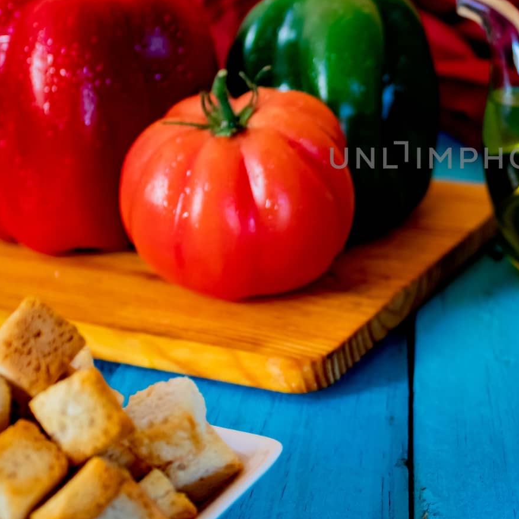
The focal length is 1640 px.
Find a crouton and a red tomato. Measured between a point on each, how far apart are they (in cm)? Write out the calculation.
Crouton: at (82, 415), depth ≈ 46.0 cm
Red tomato: at (239, 192), depth ≈ 59.6 cm
Gap in the image plane ≈ 6.5 cm
Depth gap = 59.6 − 46.0 = 13.6 cm
Straight-line distance = √(gap in the image plane² + depth gap²) = √(6.5² + 13.6²) = 15.1 cm
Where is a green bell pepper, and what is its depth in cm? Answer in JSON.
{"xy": [354, 80], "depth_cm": 65.9}
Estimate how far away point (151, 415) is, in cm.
49.3
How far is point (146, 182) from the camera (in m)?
0.608
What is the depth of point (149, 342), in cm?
58.4
